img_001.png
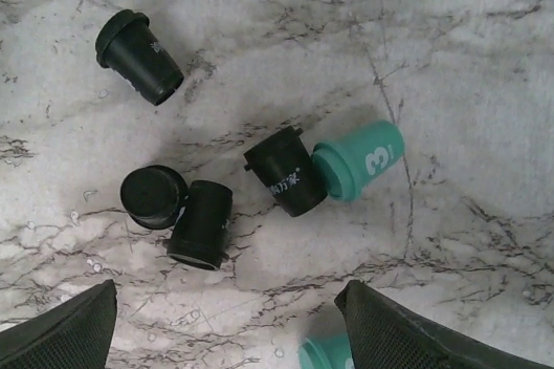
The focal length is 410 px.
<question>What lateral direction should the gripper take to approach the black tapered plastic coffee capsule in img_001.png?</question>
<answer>Left</answer>
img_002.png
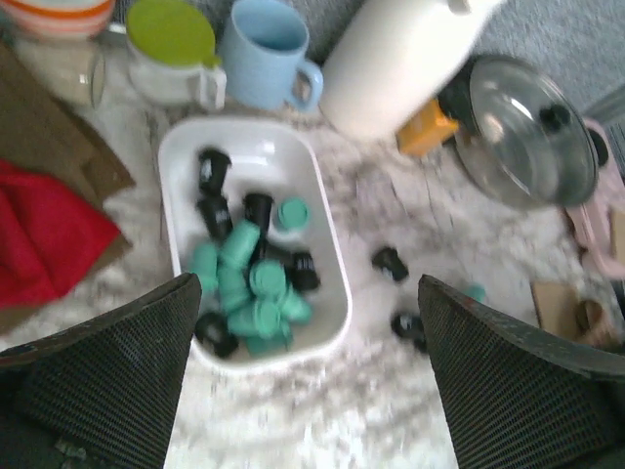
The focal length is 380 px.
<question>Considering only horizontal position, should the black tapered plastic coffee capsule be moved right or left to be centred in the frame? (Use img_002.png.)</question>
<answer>Right</answer>
